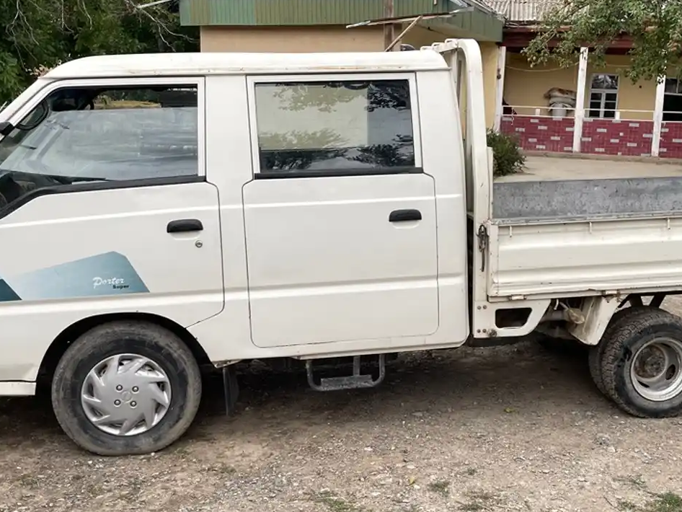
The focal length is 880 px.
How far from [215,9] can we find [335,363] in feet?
45.4

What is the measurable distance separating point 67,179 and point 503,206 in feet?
9.99

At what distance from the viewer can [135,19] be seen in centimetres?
2350

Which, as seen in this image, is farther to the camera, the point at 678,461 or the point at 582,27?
the point at 582,27

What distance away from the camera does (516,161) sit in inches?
745

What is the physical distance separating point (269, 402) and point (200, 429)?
1.88 ft

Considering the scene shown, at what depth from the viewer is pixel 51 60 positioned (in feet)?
50.9

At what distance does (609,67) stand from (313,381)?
2040 cm

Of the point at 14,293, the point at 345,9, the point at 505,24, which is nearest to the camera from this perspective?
the point at 14,293

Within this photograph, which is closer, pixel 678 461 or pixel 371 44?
pixel 678 461

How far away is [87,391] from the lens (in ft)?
15.1

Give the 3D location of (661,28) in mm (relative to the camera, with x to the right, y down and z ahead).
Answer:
(5078, -3608, 13614)

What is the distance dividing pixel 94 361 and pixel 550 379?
3.01m

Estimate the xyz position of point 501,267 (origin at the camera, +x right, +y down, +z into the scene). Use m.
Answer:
(0.87, 0.06, 4.70)

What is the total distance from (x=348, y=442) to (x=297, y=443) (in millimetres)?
282

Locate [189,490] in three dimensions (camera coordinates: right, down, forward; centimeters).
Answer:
(-74, 114, 435)

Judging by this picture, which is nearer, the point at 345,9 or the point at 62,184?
the point at 62,184

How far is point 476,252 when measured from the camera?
187 inches

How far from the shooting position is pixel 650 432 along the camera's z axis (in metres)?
4.98

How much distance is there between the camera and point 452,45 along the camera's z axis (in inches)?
199

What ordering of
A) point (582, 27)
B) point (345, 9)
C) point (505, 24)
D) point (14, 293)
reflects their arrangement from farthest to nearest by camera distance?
point (505, 24) → point (345, 9) → point (582, 27) → point (14, 293)

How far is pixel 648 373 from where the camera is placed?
5.23 m

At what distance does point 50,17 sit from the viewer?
1555 cm
